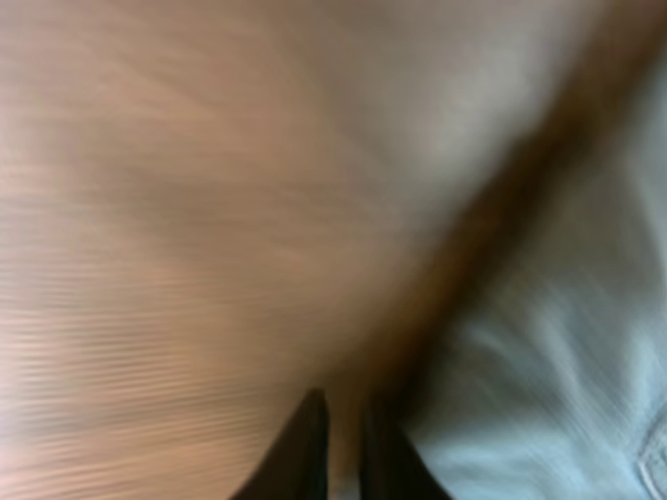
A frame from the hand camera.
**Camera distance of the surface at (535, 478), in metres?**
I'd say 0.195 m.

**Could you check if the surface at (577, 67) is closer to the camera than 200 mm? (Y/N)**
Y

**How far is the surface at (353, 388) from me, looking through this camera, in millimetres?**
144 mm, roughly.

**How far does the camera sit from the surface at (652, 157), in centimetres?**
It's 15.4 cm away.

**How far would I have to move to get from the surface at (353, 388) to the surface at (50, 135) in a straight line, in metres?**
It comes to 0.106 m.

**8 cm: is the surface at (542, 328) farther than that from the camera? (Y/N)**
Y

